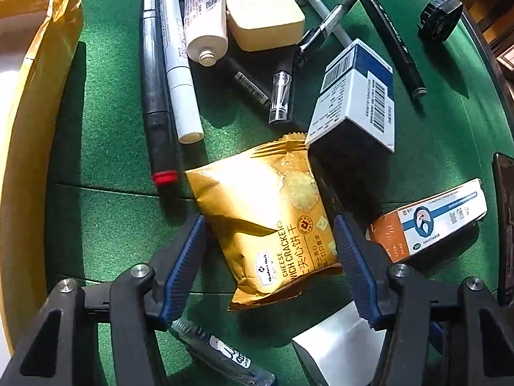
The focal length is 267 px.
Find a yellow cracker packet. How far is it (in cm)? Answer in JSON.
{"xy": [270, 219], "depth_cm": 11.8}
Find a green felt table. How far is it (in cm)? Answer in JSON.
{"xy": [399, 0], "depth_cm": 28.2}
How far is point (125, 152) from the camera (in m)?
0.13
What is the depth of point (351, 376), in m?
0.10
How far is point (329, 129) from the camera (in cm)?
12.9
